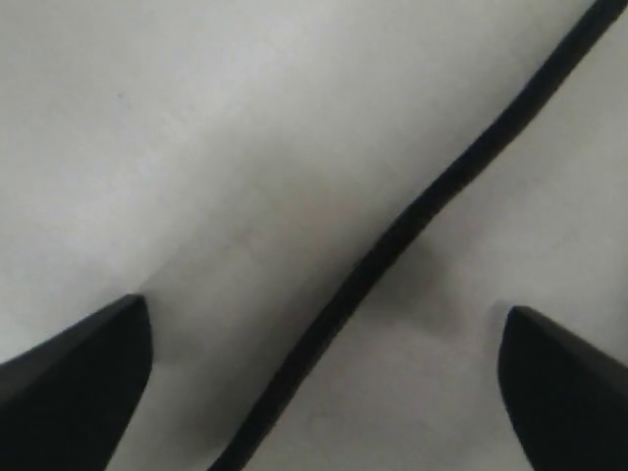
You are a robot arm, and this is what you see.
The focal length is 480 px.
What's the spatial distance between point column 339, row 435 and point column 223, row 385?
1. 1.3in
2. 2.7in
1.
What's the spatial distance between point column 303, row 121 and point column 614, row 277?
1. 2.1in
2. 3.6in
2.
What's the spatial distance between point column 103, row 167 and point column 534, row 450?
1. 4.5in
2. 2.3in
1.
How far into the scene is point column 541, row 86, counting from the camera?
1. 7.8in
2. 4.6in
2.
